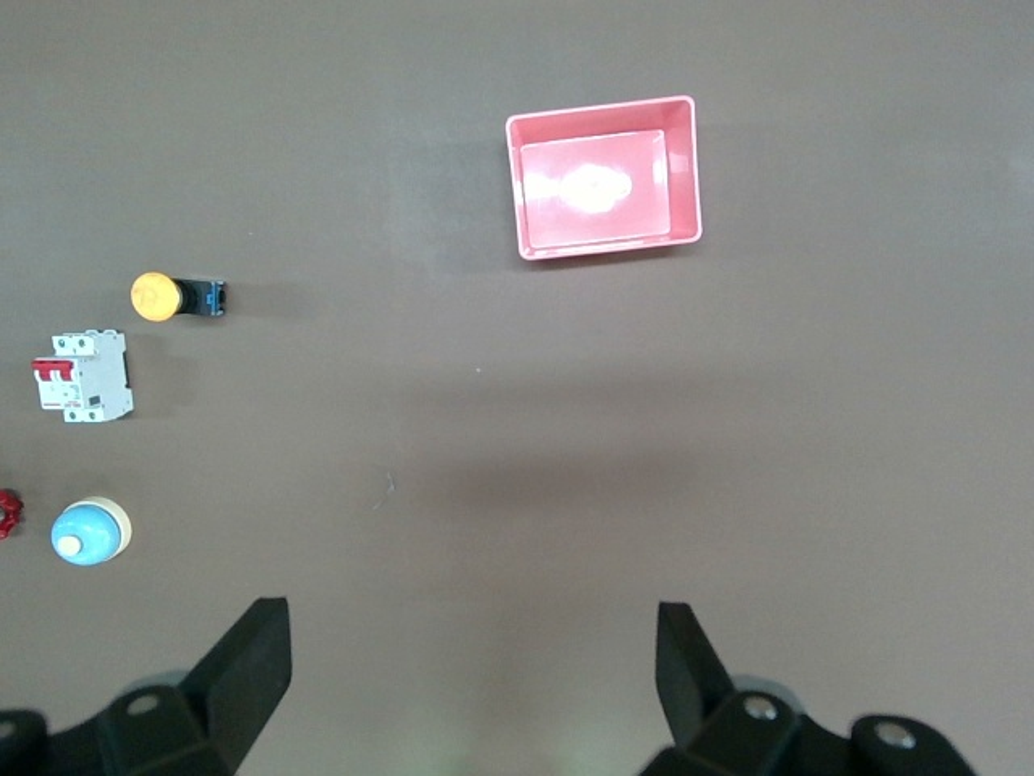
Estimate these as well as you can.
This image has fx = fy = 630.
Which direction, left or right, would a camera pan that heads toward the yellow button at (155, 295)? Return JSON. Answer: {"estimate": "left"}
Suppose two copies of the yellow button at (155, 295) slid sideways at the same speed in opposite directions. Which way, right or left, is the one that exits the photo last going? Return JSON. Answer: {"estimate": "right"}
